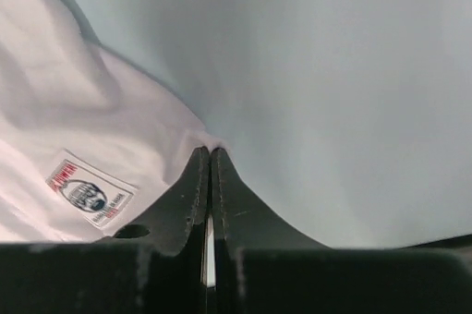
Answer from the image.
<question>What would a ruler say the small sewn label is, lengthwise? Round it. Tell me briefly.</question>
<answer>Roughly 0.04 meters at its longest.</answer>
